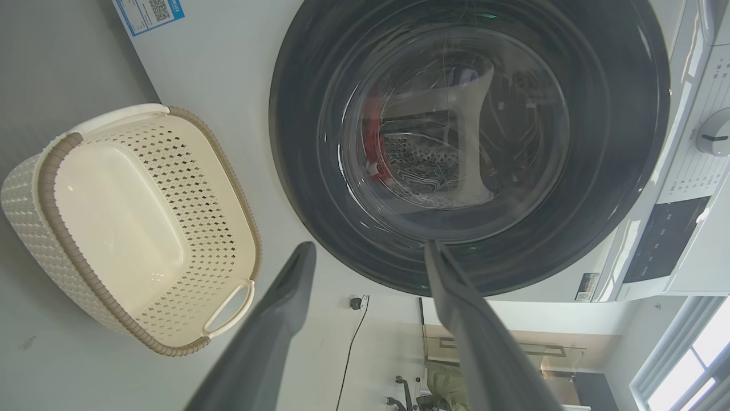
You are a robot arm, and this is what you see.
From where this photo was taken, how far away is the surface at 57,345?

I'd estimate 31.1 cm.

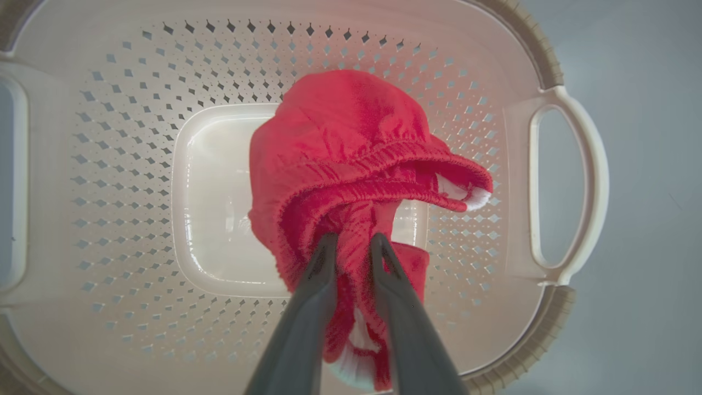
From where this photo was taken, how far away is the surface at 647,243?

I'd estimate 33.7 cm.

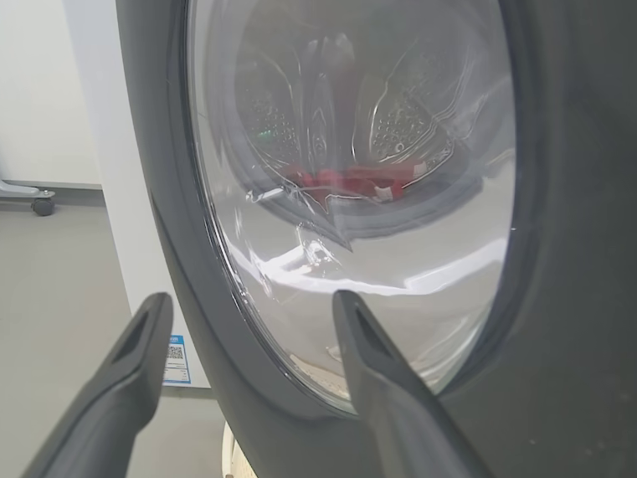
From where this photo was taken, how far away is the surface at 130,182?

I'd estimate 40.2 cm.

